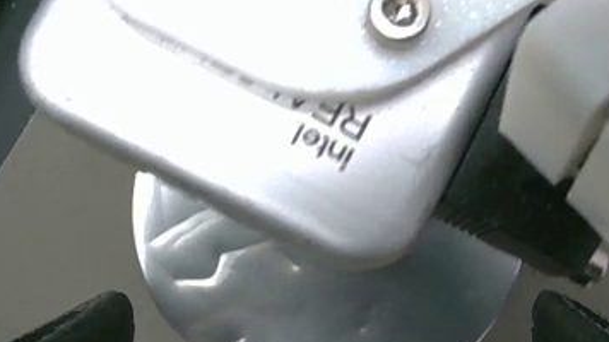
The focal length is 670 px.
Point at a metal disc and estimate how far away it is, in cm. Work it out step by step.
Location: (310, 336)
Endpoints: (146, 277), (482, 333)
Size in the image = sqrt((482 - 146)^2 + (333 - 277)^2) = 341 px
True size: about 7.4 cm
Distance = focal length * true size / size in the image = 670 * 7.4 / 341 = 14.5 cm
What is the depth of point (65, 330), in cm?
11.9
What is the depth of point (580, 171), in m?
0.054
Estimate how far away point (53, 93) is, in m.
0.059
